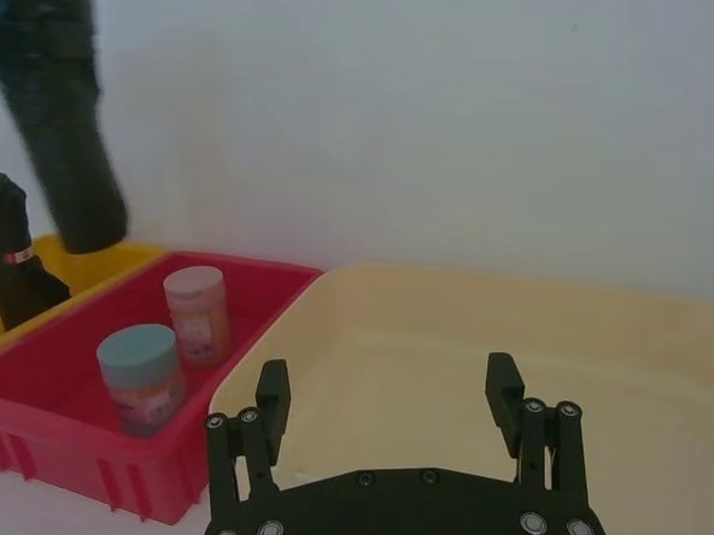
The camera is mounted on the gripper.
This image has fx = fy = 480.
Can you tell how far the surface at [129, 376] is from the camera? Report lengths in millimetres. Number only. 306
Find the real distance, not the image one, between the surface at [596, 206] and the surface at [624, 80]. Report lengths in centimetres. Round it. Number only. 10
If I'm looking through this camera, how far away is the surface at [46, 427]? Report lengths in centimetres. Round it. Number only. 27
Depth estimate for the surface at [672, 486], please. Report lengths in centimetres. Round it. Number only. 31
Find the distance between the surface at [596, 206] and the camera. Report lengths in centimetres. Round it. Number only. 38
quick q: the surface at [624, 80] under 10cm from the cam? No
